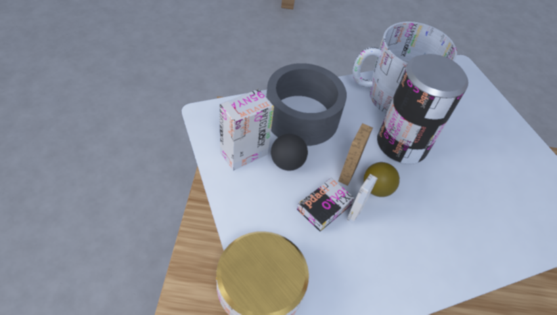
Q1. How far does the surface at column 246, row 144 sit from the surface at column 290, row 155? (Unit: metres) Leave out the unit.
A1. 0.05

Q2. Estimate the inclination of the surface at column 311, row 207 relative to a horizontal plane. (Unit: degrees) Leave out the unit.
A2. 0

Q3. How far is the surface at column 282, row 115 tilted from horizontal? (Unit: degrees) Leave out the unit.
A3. 89

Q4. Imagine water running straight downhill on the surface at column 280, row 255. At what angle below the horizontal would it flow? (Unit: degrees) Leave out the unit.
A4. 0

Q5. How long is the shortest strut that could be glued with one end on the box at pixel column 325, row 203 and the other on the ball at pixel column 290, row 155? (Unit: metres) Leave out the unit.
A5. 0.03

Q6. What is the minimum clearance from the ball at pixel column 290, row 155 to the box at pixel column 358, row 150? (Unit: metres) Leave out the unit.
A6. 0.04

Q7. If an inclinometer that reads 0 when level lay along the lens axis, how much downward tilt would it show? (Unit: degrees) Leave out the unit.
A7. 52

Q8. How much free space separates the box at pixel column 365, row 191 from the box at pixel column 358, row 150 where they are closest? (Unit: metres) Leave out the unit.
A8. 0.03

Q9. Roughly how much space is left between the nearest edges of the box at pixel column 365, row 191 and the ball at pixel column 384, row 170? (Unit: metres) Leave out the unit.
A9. 0.02

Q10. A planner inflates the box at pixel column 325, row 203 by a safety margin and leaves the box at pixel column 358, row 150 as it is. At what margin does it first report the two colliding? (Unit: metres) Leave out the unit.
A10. 0.01

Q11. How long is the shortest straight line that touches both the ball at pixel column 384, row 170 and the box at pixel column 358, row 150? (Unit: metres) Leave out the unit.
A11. 0.01

